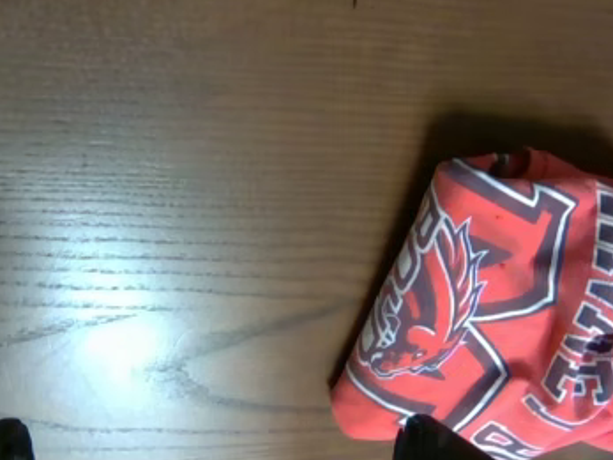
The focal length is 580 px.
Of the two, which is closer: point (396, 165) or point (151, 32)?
point (151, 32)

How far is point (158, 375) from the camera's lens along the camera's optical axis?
28.3 cm

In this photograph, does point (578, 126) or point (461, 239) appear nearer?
point (461, 239)

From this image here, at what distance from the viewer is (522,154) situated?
0.29m

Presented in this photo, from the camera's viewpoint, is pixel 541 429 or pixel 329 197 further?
pixel 541 429

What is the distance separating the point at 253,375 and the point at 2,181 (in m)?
0.16

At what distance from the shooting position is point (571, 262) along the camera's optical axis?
27.9 cm

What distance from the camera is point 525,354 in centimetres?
29.4

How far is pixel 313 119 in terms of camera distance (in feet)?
0.84

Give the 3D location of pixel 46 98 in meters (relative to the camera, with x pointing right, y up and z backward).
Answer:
(-0.100, 0.051, -0.211)

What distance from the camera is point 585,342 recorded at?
0.910 feet

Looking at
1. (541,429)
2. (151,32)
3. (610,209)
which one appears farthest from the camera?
(541,429)

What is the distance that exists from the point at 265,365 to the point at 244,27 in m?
0.17

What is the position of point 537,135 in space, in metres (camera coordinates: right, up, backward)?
(0.112, 0.047, -0.305)

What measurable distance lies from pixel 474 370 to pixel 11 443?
0.25 meters

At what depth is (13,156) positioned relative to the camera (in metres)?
0.21

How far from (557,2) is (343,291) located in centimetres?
16.4

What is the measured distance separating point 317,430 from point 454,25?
0.23 metres

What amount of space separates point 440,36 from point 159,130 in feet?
0.42

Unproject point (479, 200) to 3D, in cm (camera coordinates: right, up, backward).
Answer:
(7.2, 1.2, -25.9)

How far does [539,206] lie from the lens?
0.27 metres

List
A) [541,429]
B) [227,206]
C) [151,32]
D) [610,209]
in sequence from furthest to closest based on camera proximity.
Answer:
[541,429], [610,209], [227,206], [151,32]

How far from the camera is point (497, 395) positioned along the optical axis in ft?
0.98
